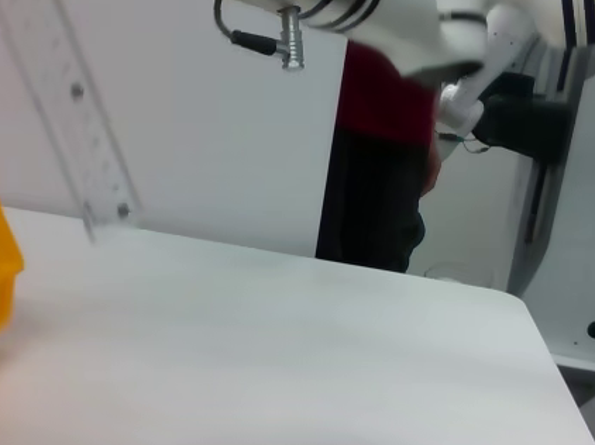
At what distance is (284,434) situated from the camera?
48.9 centimetres

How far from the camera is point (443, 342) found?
2.190 ft

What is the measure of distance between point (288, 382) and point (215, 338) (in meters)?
0.076

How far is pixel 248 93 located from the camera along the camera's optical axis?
835 millimetres

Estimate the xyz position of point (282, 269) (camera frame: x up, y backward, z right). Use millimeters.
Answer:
(-43, -788, -14)

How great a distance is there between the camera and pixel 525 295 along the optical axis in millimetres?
2089

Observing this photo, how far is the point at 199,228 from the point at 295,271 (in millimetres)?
131

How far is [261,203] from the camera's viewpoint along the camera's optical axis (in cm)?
86.0

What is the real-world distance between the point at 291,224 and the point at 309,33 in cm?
19.1

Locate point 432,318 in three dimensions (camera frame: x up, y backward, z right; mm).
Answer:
(-79, -718, 111)

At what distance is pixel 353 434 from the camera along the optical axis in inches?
19.75

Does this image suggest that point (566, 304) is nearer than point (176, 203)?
No

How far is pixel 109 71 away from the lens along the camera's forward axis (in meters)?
0.836

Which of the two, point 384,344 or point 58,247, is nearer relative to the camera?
point 384,344

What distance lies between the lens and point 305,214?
2.832 ft

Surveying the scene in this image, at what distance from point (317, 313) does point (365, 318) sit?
3.8cm

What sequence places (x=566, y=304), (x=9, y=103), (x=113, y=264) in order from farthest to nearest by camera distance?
(x=566, y=304) > (x=9, y=103) > (x=113, y=264)

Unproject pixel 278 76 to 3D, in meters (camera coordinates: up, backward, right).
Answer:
(0.142, -0.831, -0.018)

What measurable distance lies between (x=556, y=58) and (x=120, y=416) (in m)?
1.771

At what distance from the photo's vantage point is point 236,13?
0.818 metres

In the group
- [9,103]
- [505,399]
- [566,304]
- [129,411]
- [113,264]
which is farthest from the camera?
[566,304]

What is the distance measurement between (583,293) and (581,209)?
206mm
